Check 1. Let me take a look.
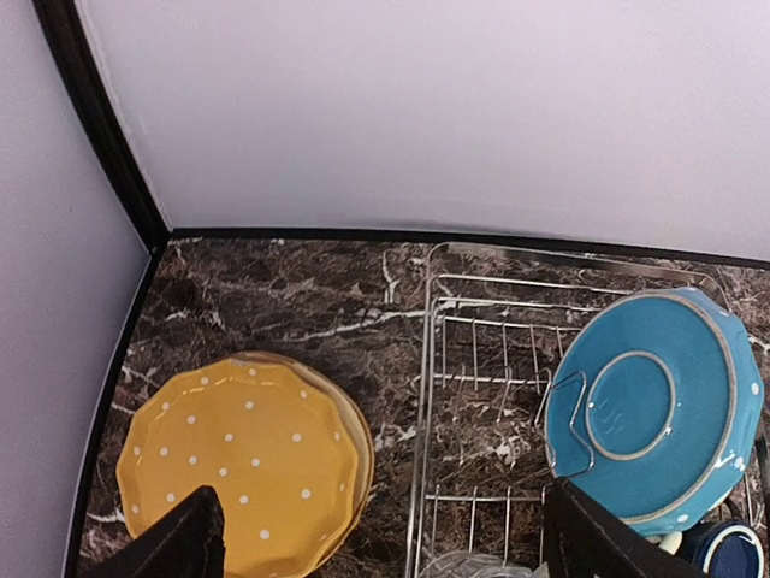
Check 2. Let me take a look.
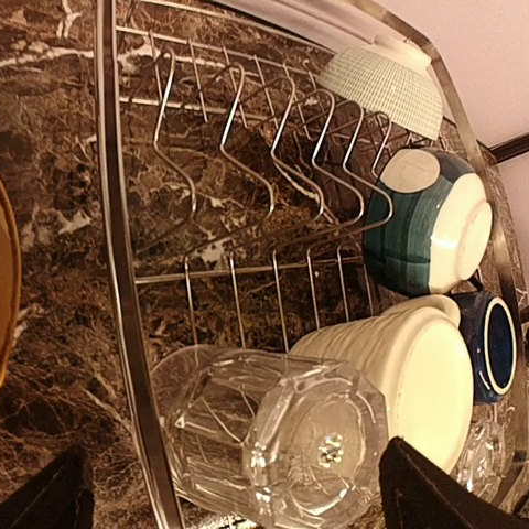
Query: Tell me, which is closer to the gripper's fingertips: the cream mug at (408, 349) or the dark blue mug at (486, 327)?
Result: cream mug
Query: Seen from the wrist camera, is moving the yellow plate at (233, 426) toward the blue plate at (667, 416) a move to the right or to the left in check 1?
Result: right
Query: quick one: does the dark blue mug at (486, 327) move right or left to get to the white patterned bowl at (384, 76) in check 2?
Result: left
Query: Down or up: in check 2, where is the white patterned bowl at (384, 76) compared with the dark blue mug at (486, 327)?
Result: up
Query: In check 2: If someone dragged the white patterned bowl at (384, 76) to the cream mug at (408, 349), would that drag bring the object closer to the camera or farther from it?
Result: closer
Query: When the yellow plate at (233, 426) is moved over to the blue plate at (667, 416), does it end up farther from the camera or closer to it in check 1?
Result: closer
